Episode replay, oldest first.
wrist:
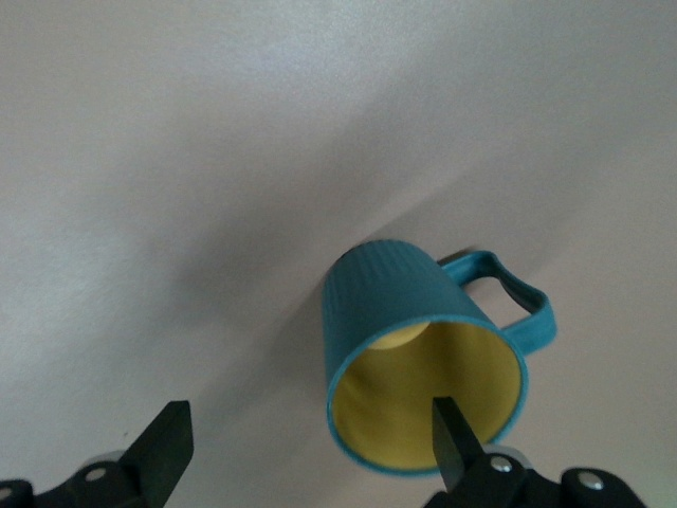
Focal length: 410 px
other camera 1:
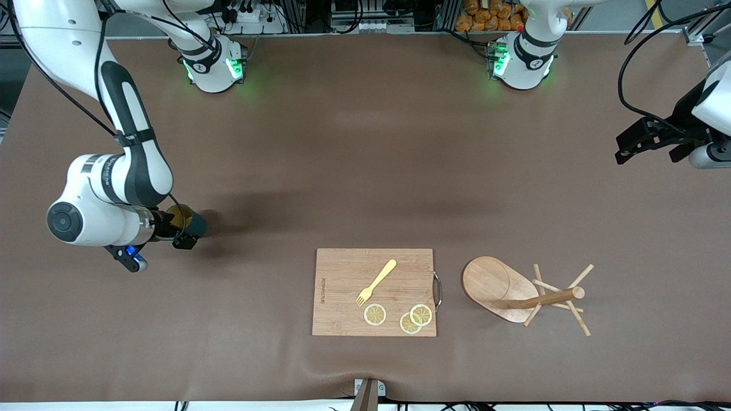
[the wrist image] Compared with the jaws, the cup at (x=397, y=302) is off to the right.
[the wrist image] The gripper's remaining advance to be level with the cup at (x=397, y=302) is 0.016 metres.
